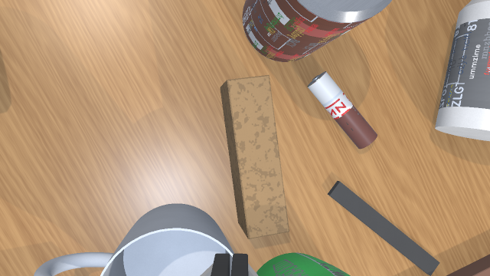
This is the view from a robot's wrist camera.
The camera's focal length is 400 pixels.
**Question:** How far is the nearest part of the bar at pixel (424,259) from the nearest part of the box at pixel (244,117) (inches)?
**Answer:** ~2 inches

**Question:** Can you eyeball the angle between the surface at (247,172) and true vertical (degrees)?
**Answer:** ~90°

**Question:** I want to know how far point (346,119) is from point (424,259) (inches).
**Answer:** ~5 inches

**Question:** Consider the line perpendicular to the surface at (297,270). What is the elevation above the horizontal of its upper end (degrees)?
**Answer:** ~5°

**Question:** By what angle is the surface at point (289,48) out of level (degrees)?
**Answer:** ~90°

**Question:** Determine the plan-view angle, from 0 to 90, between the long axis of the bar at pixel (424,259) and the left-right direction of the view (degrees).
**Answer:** ~38°

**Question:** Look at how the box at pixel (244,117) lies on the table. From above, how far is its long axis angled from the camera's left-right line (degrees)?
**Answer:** ~82°

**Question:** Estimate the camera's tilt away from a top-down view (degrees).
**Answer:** ~9°

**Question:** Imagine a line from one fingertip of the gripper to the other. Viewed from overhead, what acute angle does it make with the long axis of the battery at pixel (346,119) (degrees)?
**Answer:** ~48°

